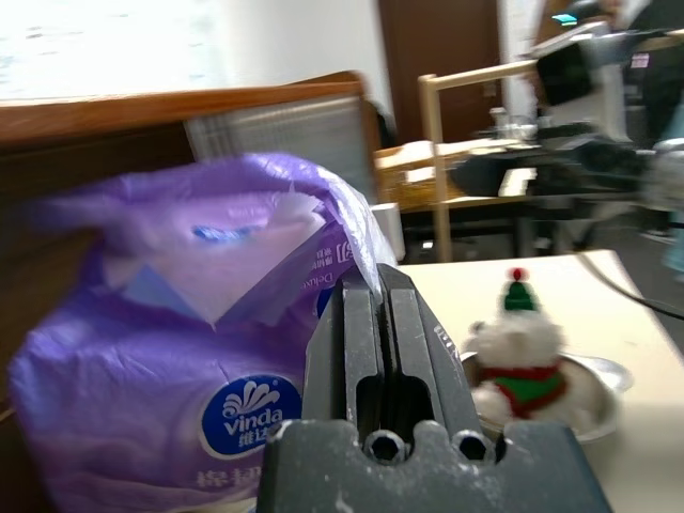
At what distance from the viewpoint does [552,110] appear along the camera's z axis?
0.32 m

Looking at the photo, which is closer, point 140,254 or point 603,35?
point 140,254

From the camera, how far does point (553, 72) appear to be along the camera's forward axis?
12.06 inches

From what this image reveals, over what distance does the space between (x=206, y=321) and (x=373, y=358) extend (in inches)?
2.57

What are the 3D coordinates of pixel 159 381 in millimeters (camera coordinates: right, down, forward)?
(-48, 33, 111)

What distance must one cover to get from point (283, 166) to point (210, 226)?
0.088 feet

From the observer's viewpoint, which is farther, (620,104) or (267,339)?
(620,104)

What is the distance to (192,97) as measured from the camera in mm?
231

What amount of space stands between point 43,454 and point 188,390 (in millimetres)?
43

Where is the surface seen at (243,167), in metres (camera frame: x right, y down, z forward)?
(-0.027, -0.025, 0.118)

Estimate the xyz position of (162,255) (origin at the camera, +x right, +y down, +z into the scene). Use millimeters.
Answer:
(-52, -1, 122)

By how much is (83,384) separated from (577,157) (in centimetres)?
30.1

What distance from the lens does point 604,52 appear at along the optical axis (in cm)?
28.9

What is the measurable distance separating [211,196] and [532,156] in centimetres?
24.2

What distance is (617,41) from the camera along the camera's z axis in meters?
0.29

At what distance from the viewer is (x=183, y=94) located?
0.739ft

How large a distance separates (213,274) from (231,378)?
0.098ft

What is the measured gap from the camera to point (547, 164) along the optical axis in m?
0.29

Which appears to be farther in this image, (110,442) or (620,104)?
(620,104)

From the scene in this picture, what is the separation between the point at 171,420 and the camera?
0.11m

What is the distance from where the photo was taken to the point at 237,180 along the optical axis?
4.67 inches
